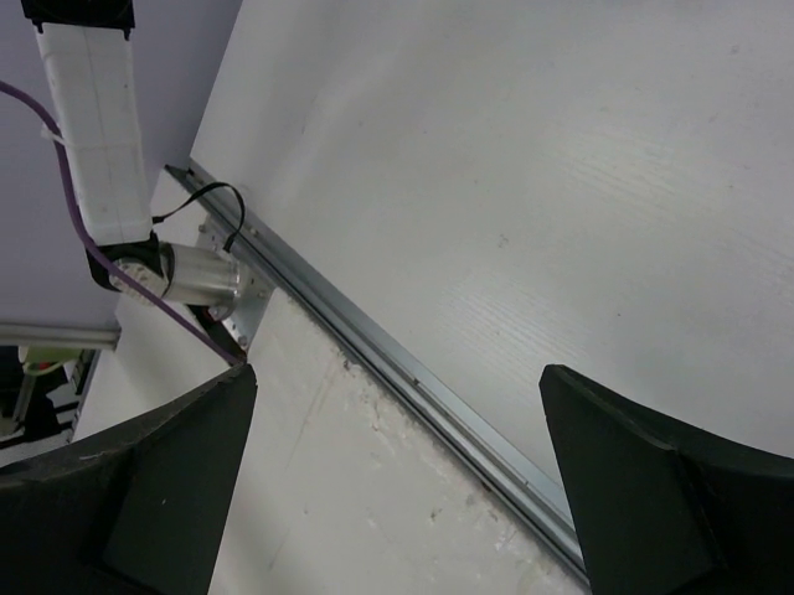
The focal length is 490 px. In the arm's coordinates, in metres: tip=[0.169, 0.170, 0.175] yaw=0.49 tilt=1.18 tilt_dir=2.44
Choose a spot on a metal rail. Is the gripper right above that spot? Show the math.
Metal rail: at (505, 471)
Spot straight below the gripper: (611, 384)
Gap right in the image ≈ -0.075 m
Gap up in the image ≈ -0.056 m
Image right, in the arm's axes = (cos(yaw), sin(yaw)) = (cos(0.49), sin(0.49)) = (0.882, 0.471)
Image up, in the arm's axes = (-sin(yaw), cos(yaw)) = (-0.471, 0.882)
Move = gap right · image right + gap up · image up = -0.075 · (0.882, 0.471) + (-0.056) · (-0.471, 0.882) = (-0.040, -0.085) m
New position = tip + move = (0.169, 0.170) + (-0.040, -0.085) = (0.129, 0.085) m
Distance to move = √((-0.040)² + (-0.085)²) = 0.094 m
Lined up (within 0.02 m)? 0.094 ≥ 0.02, so no
